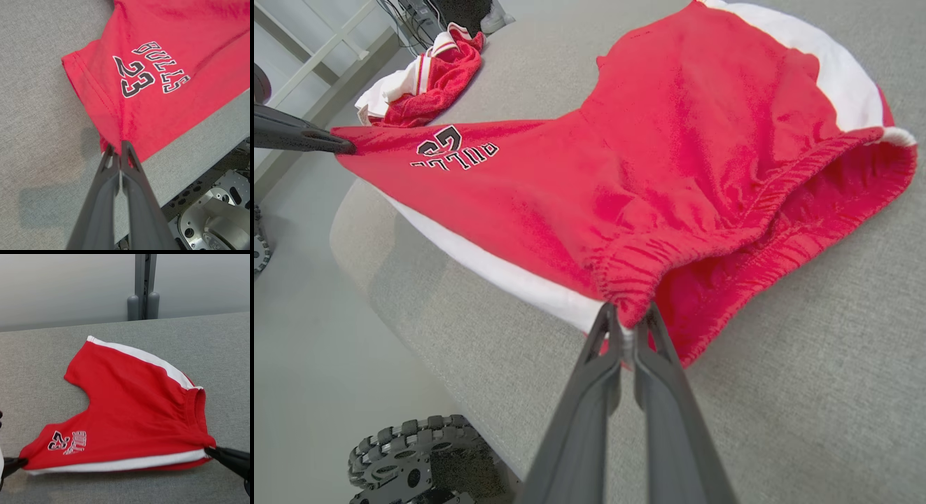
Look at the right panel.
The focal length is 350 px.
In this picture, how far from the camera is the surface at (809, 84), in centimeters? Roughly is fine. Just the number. 21
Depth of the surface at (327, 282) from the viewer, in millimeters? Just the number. 1265
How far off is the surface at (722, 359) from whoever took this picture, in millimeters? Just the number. 169
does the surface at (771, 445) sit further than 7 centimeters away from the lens yes
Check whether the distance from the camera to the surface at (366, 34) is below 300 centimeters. yes
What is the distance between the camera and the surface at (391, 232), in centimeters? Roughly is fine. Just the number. 40
